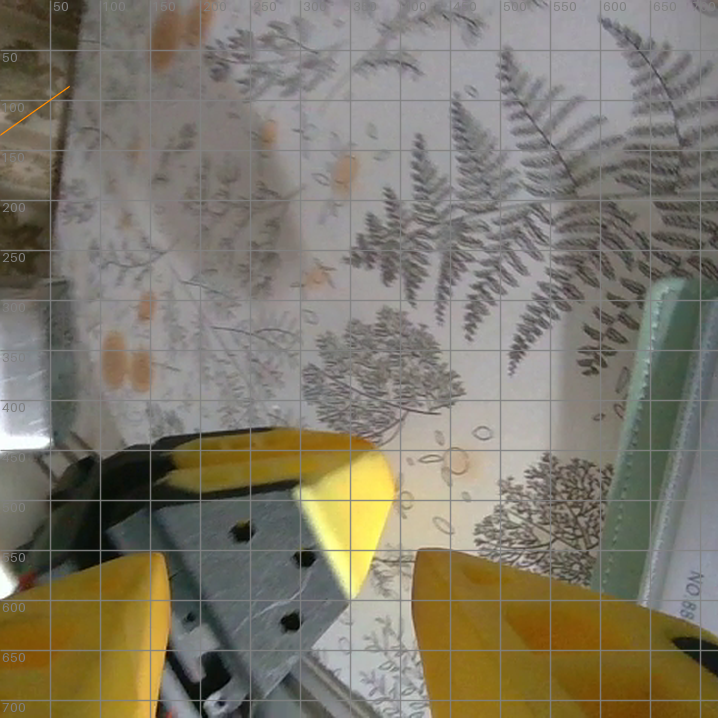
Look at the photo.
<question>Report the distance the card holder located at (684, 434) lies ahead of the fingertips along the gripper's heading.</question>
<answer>46 mm</answer>
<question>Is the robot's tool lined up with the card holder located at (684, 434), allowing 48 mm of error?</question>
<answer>No</answer>
